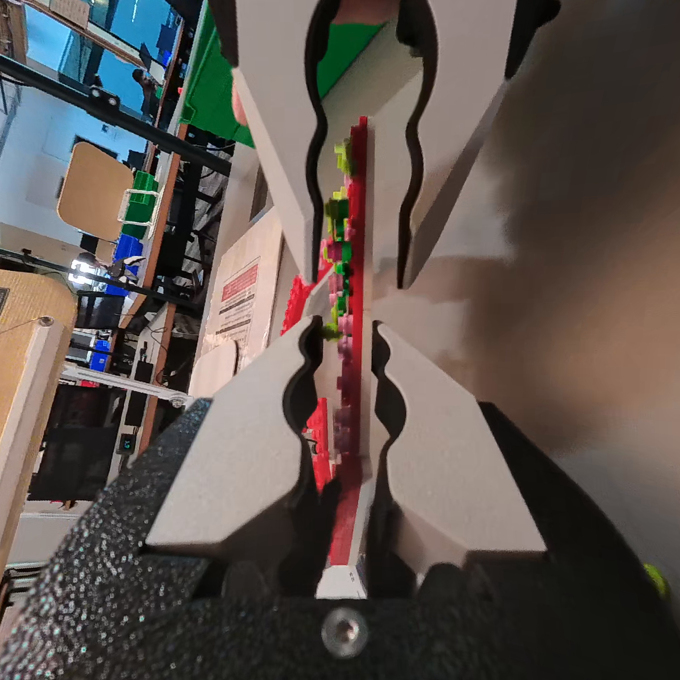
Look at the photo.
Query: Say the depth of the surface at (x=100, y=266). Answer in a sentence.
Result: From the viewpoint of this photo, the surface at (x=100, y=266) is 451.5 cm away.
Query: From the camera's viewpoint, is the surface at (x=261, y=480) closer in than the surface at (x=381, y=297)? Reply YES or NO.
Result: YES.
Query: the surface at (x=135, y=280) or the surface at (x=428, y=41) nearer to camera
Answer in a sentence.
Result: In the depth comparison of the surface at (x=135, y=280) and the surface at (x=428, y=41), the closer one is the surface at (x=428, y=41).
